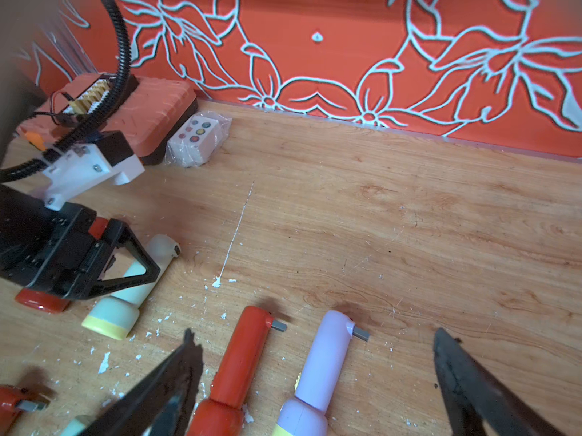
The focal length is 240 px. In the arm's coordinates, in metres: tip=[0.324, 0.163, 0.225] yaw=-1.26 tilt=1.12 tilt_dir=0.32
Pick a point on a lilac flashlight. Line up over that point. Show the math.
Lilac flashlight: at (323, 363)
Spot straight below the gripper: (322, 390)
Offset right in the picture ≈ 0.001 m
Offset up in the picture ≈ 0.022 m
Picture right, in the arm's axes = (cos(yaw), sin(yaw)) = (cos(-1.26), sin(-1.26)) = (0.306, -0.952)
Picture up, in the arm's axes = (-sin(yaw), cos(yaw)) = (0.952, 0.306)
Move = offset right × picture right + offset up × picture up = 0.001 × (0.306, -0.952) + 0.022 × (0.952, 0.306) = (0.021, 0.006) m
Target = tip + move = (0.324, 0.163) + (0.021, 0.006) = (0.345, 0.169) m
Distance to move = √(0.021² + 0.006²) = 0.022 m
Already lined up (within 0.02 m)? 0.022 ≥ 0.02, so no
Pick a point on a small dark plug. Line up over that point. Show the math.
Small dark plug: at (176, 248)
Spot straight below the gripper: (322, 390)
Offset right in the picture ≈ -0.208 m
Offset up in the picture ≈ 0.157 m
Picture right, in the arm's axes = (cos(yaw), sin(yaw)) = (cos(-1.26), sin(-1.26)) = (0.306, -0.952)
Picture up, in the arm's axes = (-sin(yaw), cos(yaw)) = (0.952, 0.306)
Move = offset right × picture right + offset up × picture up = -0.208 × (0.306, -0.952) + 0.157 × (0.952, 0.306) = (0.086, 0.246) m
Target = tip + move = (0.324, 0.163) + (0.086, 0.246) = (0.410, 0.409) m
Distance to move = √(0.086² + 0.246²) = 0.261 m
Already lined up (within 0.02 m)? 0.261 ≥ 0.02, so no
